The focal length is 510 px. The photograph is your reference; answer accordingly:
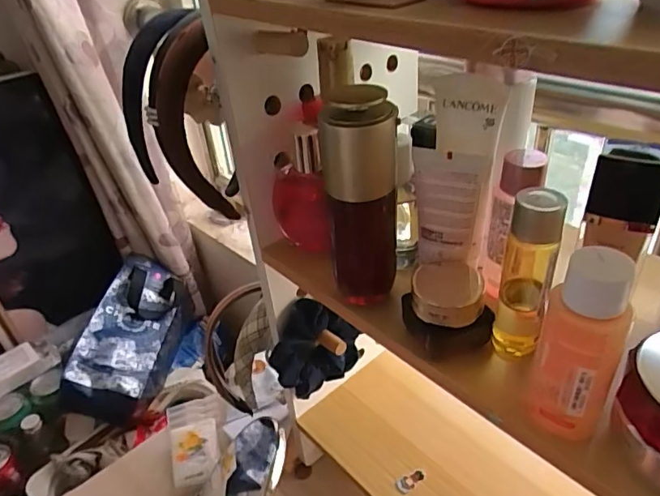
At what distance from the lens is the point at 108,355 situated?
32.63 inches

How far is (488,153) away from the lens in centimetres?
30.6

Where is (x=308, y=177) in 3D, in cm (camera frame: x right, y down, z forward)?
(-1.6, -5.3, 38.5)

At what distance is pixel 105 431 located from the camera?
2.795 ft

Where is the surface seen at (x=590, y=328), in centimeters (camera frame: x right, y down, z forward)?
(11.3, 3.5, 21.8)

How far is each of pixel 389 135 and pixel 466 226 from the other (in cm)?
8.2

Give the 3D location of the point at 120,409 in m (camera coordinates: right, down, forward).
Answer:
(-0.334, 0.258, 0.813)

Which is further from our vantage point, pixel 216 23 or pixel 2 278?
pixel 2 278

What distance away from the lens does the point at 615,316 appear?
0.22 metres

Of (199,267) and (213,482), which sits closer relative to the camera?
(213,482)

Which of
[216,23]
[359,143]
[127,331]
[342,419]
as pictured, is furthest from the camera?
[127,331]

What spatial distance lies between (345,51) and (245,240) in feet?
2.35

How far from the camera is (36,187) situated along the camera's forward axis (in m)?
1.19

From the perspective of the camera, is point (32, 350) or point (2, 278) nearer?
point (32, 350)

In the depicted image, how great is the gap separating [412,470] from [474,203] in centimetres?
30.8

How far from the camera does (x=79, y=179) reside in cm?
116.4

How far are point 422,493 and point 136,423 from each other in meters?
0.56

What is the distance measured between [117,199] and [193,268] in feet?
0.73

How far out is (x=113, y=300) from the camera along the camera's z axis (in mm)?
912

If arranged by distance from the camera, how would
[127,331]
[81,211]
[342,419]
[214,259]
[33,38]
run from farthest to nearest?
[81,211]
[214,259]
[127,331]
[33,38]
[342,419]

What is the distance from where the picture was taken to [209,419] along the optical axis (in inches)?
25.94

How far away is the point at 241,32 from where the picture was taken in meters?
0.35

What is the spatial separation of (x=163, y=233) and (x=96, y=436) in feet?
1.21
